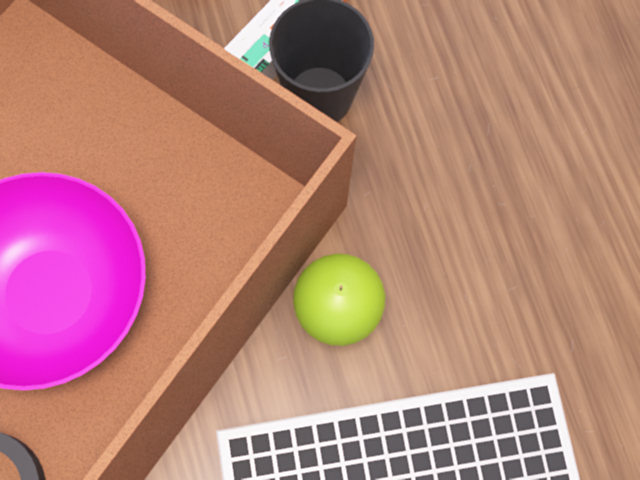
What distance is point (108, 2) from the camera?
0.800 m

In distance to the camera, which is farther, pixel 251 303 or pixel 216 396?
pixel 216 396

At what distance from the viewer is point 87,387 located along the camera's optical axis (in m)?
0.835

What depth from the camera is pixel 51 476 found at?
0.813 metres

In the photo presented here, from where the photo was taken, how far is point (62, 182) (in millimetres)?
839

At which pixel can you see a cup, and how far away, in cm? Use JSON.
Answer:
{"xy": [322, 53], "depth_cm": 90.5}

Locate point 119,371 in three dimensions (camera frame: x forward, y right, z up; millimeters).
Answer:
(840, -178, -117)

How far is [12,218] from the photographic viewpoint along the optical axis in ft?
2.814

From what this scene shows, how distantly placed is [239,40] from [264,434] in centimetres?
36.6

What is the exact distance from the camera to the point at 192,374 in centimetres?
72.5

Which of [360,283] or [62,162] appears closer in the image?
[360,283]

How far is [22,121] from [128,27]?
0.531 ft

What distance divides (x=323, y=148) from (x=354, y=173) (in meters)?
0.131

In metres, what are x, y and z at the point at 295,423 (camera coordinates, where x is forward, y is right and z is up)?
(0.819, -0.021, -0.159)

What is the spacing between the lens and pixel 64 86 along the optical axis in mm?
918

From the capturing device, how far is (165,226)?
0.879 metres

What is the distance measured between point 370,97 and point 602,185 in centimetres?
23.7

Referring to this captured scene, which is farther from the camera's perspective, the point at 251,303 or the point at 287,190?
the point at 287,190
